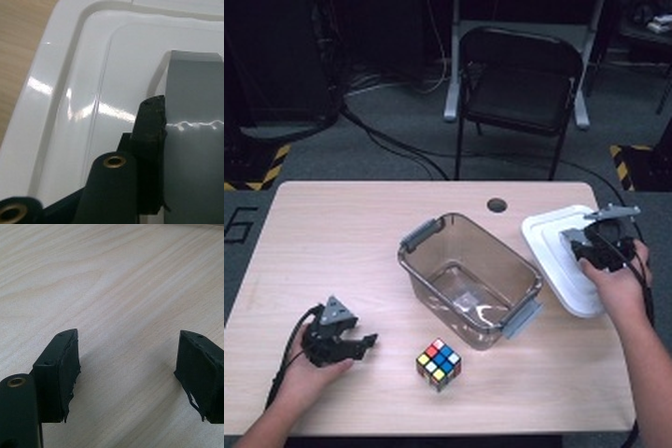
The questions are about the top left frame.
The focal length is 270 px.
From where this photo was taken, how far away is pixel [182, 96]? Answer: 9.9 cm, roughly.
How far off is pixel [190, 190] from whoever took this picture? Answer: That's 8.3 cm.
Depth estimate for pixel [180, 80], please. Answer: Estimated at 11.3 cm.
Which is further into the scene, pixel [145, 157] or pixel [4, 104]? Answer: Pixel [4, 104] is the more distant one.
Can you tell how much farther the camera is from pixel [19, 6] than from pixel [0, 133]? Answer: Roughly 6.2 cm farther from the camera.
So how far is pixel [19, 6] from pixel [0, 133]? Answer: I get 14.4 cm.
